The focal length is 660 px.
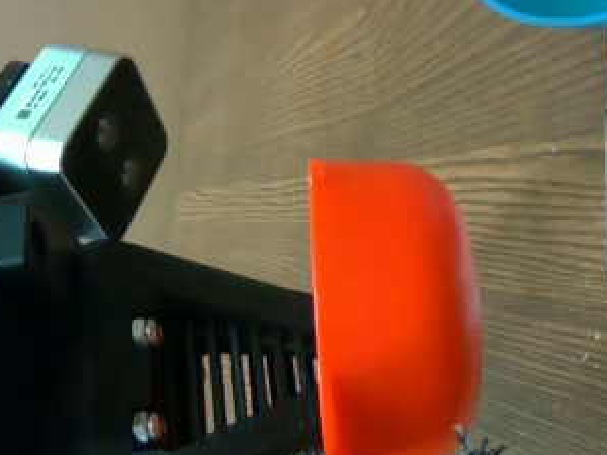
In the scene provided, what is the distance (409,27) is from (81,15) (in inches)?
21.00

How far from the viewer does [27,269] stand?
129 mm

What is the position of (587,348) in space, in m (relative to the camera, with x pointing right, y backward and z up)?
(0.118, -0.259, -0.050)

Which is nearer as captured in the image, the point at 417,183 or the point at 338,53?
the point at 417,183

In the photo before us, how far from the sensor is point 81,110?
17.1 centimetres

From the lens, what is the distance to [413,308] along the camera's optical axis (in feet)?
0.358

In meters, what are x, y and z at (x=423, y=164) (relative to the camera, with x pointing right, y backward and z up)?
(0.072, -0.384, 0.037)

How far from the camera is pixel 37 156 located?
0.165 m

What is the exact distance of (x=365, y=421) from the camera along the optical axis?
0.105 meters

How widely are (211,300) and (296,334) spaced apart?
0.071 feet

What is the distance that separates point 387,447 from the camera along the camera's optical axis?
0.347ft

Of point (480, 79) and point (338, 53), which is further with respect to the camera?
point (338, 53)

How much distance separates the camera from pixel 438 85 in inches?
15.01

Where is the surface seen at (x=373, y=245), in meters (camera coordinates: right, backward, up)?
(0.012, -0.114, -0.003)

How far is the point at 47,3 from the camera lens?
0.803 m

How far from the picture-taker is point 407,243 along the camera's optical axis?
11.4 centimetres

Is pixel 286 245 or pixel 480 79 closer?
pixel 480 79

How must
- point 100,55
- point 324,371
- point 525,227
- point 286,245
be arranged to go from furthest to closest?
point 286,245 > point 525,227 > point 100,55 > point 324,371

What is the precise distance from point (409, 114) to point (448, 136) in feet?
0.147

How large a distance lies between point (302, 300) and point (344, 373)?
0.181 ft

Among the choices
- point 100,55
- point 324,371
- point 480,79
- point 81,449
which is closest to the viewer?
point 324,371

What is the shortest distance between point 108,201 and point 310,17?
41.2 cm

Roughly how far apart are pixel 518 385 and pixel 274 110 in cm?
38.3
